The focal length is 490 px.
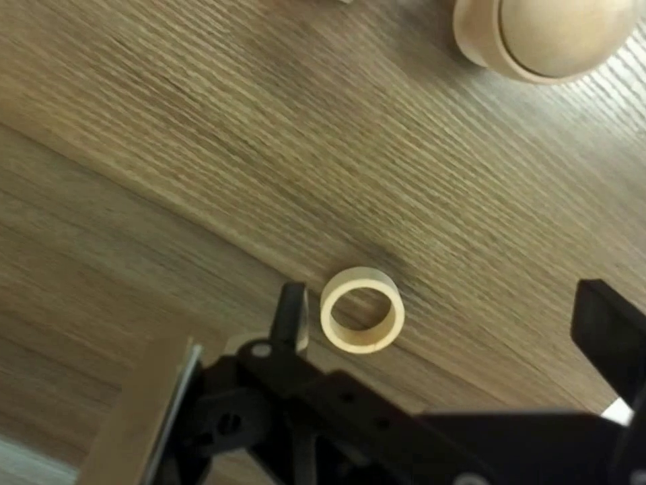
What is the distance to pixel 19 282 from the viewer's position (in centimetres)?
25.2

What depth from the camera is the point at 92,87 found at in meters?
0.22

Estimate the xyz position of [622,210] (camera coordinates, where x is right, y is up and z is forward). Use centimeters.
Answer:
(14.9, 1.6, 23.6)

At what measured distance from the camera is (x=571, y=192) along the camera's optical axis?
0.23 meters

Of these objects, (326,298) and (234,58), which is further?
(326,298)

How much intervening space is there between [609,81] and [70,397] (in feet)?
1.03

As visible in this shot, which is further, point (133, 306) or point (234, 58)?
point (133, 306)

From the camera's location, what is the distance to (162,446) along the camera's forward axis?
88 mm

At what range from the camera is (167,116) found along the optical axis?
0.22 m

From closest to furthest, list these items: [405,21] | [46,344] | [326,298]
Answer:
1. [405,21]
2. [326,298]
3. [46,344]

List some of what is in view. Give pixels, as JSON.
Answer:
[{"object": "ring", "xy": [362, 343]}]

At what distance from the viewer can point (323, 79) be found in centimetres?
21.6

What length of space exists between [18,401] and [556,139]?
307 millimetres

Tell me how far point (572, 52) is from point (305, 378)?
12.3 centimetres

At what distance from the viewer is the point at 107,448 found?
86 mm

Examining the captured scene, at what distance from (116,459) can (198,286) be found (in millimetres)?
173

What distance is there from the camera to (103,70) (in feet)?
0.71

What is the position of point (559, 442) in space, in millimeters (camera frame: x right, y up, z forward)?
(42, -36, 85)
